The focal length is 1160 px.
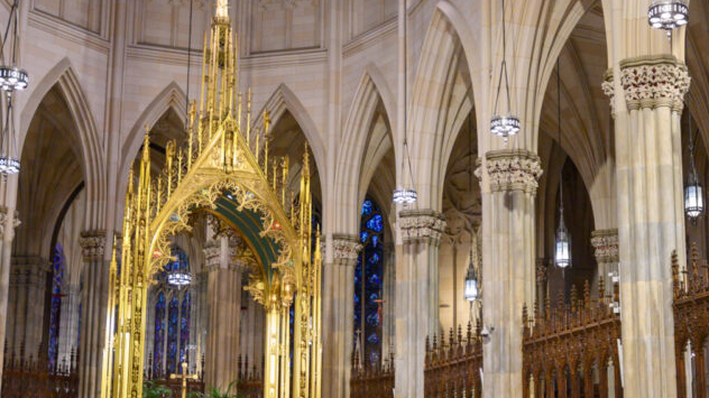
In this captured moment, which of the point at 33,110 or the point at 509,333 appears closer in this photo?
the point at 509,333

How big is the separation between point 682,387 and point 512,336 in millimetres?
4349

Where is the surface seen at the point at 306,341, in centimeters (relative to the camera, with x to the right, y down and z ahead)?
(-95, 286, 2328)

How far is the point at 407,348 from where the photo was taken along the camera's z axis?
23921 mm

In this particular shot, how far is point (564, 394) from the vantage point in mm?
18274

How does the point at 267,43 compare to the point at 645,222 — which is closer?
the point at 645,222

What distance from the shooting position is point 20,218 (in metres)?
32.4

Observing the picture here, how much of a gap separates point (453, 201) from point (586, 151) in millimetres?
8037

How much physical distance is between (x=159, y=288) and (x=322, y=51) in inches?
523

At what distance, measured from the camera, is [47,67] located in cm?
2650

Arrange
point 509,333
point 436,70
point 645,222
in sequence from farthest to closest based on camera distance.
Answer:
point 436,70
point 509,333
point 645,222

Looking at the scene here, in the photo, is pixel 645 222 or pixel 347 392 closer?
pixel 645 222

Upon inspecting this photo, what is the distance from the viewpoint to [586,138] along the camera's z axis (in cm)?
2717

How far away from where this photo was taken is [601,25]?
24697mm

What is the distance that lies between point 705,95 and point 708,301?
944cm

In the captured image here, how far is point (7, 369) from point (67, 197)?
671cm

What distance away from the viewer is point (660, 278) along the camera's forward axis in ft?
51.9

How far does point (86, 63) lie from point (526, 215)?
12.2 meters

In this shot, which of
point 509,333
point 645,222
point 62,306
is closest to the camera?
point 645,222

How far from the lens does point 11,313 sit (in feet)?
107

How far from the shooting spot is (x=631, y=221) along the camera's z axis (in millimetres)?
16053

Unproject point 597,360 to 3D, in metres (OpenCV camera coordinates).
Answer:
(3.70, 2.46, 17.48)

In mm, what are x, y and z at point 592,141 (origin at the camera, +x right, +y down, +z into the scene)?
(5590, -1341, 27019)
